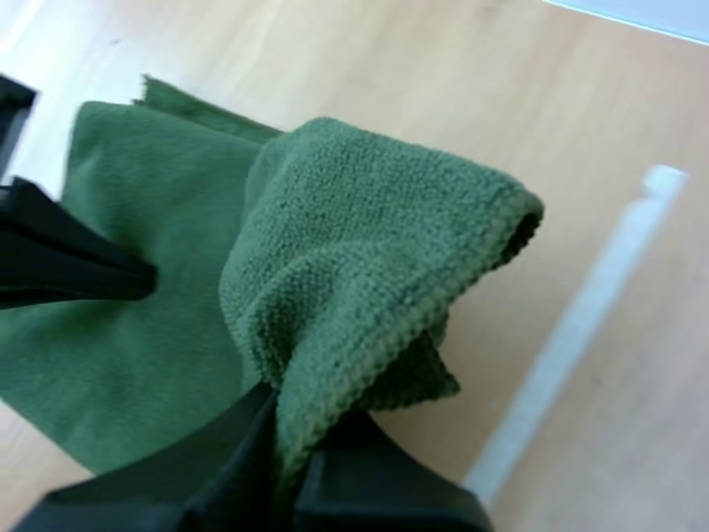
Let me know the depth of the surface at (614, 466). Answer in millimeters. 163 millimeters.
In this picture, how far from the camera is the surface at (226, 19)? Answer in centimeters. 27.9 centimeters.
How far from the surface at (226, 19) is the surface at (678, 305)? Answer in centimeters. 29.9 centimeters.
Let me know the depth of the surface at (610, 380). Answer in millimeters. 170 millimeters.
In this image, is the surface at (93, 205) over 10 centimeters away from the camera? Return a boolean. True
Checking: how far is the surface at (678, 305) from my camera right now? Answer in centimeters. 16.8 centimeters.
